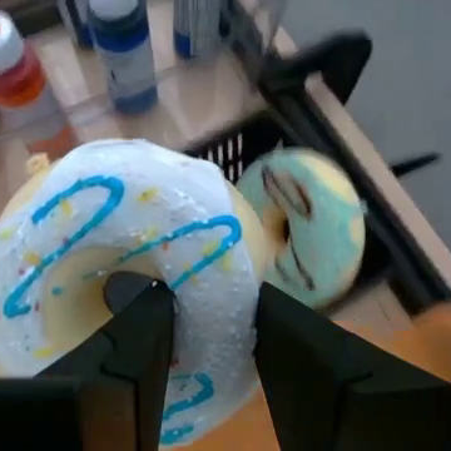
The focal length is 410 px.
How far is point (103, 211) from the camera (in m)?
0.098
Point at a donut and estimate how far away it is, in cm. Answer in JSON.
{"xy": [296, 188], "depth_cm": 19.3}
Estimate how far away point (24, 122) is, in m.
0.248
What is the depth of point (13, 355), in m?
0.105
